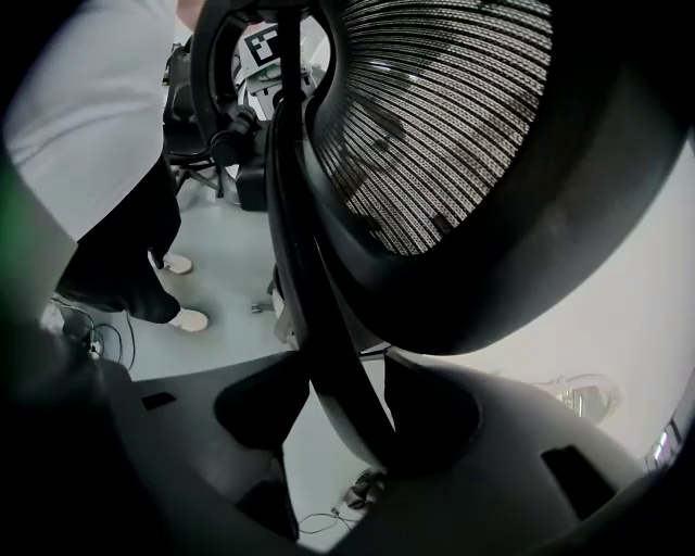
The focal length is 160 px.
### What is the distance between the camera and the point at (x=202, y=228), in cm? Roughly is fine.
87 centimetres

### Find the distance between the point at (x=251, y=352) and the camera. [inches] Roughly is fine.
29 inches

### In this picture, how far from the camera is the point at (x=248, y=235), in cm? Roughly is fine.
102 centimetres

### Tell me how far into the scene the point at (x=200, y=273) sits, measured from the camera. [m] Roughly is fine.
0.77 metres

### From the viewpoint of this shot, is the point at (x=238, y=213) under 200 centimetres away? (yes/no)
yes

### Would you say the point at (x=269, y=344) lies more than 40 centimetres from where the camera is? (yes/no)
yes

